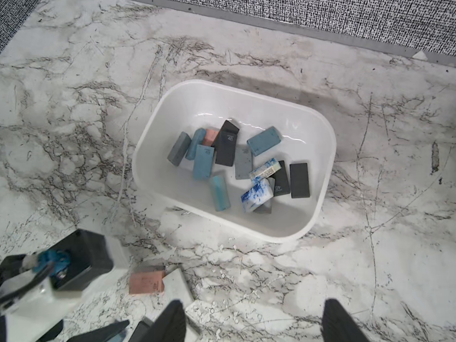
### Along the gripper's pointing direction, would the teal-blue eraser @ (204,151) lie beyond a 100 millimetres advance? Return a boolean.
True

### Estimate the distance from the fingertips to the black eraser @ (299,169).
280 millimetres.

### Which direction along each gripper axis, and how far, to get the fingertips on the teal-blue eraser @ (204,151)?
76 millimetres left, 55 millimetres down, 282 millimetres forward.

